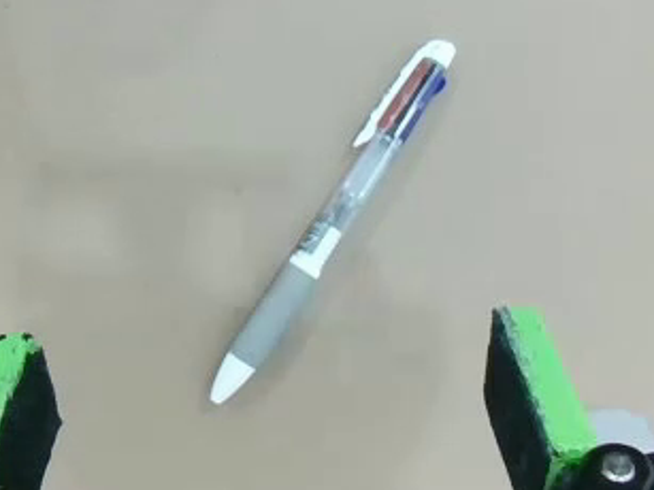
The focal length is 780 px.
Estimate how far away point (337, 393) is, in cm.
24.6
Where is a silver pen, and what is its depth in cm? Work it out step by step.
Position in the image: (418, 82)
Opposite edges: (215, 403), (444, 41)
Apparent size = √((444 - 215)² + (403 - 41)²) = 428 px
True size ≈ 14.1 cm
Depth = focal length × true size / apparent size = 780 × 14.1 / 428 = 25.7 cm
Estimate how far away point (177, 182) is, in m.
0.245
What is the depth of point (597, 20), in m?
0.272
